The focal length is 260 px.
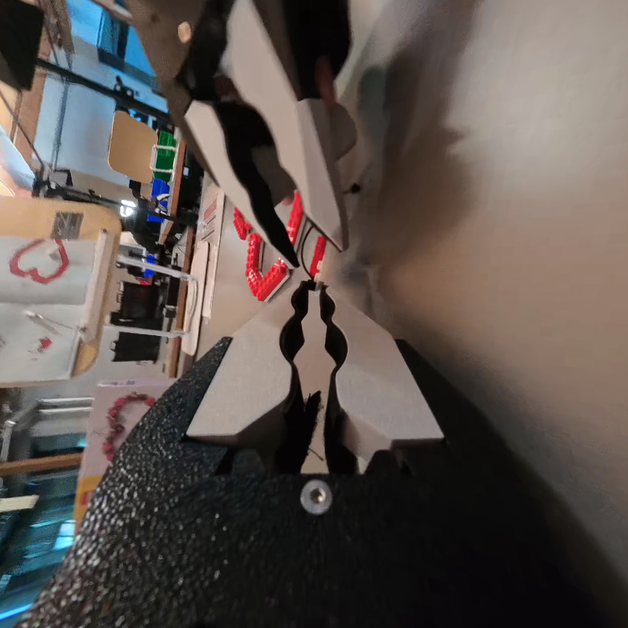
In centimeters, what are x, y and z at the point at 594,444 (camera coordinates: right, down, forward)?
(7.8, 3.6, 7.3)

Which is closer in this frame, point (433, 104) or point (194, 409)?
point (194, 409)

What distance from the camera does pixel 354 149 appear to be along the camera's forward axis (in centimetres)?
17.6

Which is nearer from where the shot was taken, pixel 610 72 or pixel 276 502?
pixel 276 502

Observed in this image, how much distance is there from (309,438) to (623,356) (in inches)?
6.05

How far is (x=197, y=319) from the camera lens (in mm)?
504

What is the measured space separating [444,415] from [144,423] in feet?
0.253

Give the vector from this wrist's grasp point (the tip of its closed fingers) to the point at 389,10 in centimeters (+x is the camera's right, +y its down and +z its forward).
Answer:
(4.6, -17.2, 1.1)

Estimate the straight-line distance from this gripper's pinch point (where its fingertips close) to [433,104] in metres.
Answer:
0.108

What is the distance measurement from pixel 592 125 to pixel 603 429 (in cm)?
9.0

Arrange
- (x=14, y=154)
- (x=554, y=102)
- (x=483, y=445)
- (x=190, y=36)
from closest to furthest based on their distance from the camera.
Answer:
(x=483, y=445) < (x=554, y=102) < (x=190, y=36) < (x=14, y=154)

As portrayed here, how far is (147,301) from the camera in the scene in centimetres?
315.9

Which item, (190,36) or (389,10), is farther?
(389,10)

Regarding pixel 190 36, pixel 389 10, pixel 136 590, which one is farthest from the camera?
pixel 389 10

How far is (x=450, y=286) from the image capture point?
112 millimetres

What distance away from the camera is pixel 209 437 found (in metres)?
0.064

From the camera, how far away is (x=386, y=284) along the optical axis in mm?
140

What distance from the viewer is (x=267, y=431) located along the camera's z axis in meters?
0.068

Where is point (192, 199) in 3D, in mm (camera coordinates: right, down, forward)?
(-800, -755, 1730)

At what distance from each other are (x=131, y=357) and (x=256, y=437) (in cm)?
289.2

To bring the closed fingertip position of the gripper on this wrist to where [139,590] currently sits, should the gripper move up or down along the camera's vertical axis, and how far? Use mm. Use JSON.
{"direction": "down", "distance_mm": 56}

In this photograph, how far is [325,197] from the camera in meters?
0.123

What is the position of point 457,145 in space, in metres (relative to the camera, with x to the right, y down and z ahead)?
(0.063, -0.075, 0.116)

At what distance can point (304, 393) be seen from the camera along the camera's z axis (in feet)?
0.624

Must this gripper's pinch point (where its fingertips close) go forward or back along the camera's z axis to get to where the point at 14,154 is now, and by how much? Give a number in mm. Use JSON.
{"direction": "forward", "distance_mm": 3416}

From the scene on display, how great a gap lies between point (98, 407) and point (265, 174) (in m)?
0.471

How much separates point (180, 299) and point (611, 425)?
178.9cm
